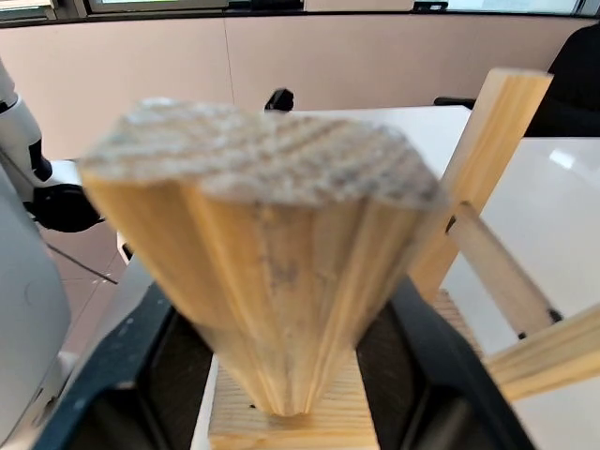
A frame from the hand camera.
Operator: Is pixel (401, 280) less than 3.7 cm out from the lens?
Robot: no
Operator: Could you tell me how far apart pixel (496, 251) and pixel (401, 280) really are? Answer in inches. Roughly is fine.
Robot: About 7 in, straight-line.
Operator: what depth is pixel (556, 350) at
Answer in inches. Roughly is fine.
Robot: It's about 5 in away.
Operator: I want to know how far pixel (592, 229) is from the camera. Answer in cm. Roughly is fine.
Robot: Estimated at 42 cm.
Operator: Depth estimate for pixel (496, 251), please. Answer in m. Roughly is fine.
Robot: Estimated at 0.19 m.
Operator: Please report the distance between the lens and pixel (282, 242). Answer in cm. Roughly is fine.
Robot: Close to 5 cm.
